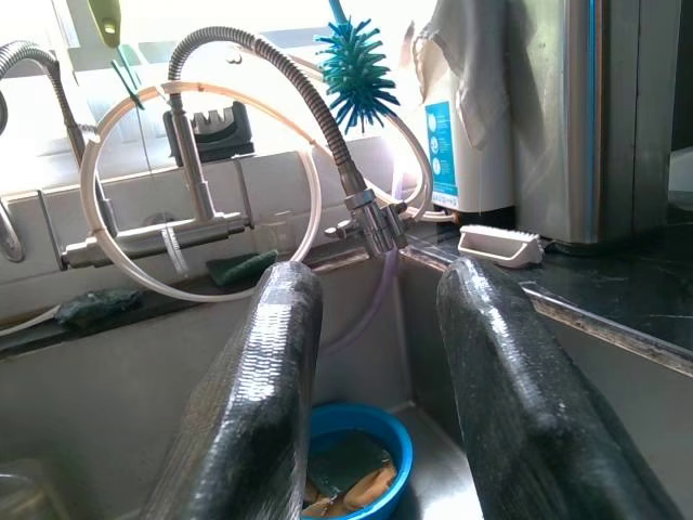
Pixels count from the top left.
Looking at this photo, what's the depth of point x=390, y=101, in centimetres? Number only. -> 34.8
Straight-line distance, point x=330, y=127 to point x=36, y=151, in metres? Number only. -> 0.313
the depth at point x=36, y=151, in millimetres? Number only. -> 426
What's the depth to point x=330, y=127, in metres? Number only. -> 0.332
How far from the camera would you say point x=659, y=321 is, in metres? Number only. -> 0.262
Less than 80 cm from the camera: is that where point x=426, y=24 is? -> yep
